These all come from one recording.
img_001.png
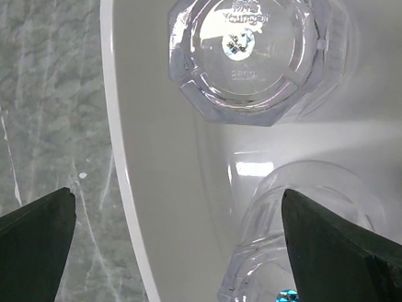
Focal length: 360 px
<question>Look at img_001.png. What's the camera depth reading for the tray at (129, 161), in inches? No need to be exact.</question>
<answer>7</answer>
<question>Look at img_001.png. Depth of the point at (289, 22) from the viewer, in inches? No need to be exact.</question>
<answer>5</answer>
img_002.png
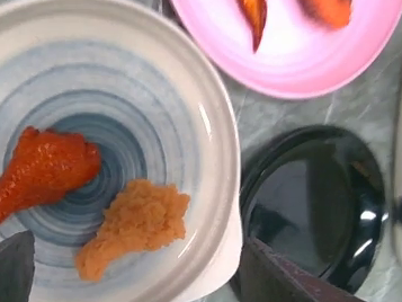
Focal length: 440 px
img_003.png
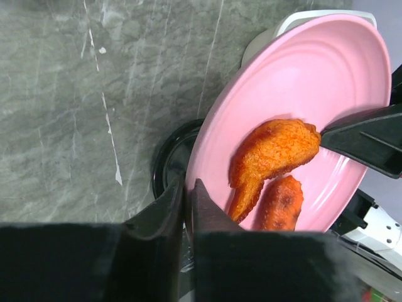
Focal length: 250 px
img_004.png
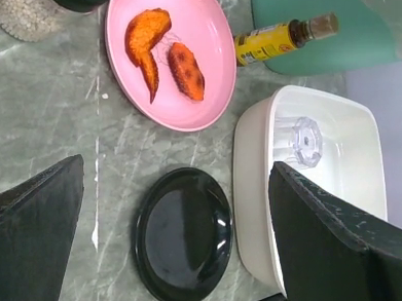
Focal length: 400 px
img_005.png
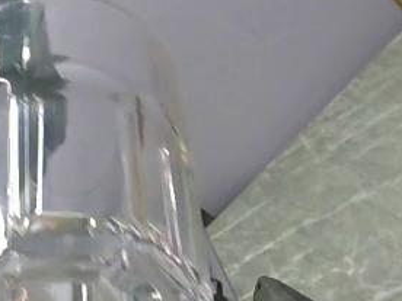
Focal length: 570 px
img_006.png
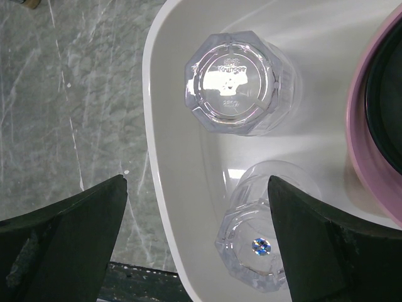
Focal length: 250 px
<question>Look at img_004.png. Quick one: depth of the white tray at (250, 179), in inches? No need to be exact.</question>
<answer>20</answer>
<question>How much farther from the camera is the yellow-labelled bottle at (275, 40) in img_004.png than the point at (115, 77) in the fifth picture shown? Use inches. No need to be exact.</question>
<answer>14</answer>
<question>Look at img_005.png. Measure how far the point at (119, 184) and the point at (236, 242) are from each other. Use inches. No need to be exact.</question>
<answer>25</answer>
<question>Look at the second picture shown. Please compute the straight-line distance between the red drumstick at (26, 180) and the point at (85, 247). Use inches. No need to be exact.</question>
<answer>2</answer>
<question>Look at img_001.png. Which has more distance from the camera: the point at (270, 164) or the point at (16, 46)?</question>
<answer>point at (16, 46)</answer>
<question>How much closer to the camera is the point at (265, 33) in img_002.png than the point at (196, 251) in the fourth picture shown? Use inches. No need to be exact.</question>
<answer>7</answer>
